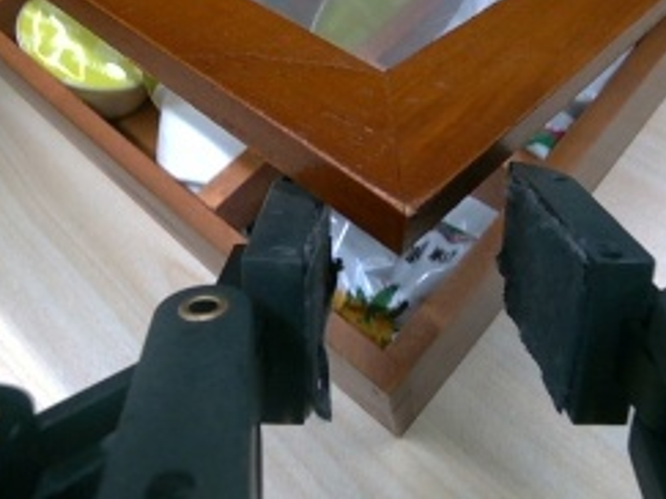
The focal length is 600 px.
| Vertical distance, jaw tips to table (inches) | 3.1 |
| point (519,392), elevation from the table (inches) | 0.0 |
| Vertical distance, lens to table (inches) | 6.9 |
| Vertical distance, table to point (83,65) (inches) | 1.5 |
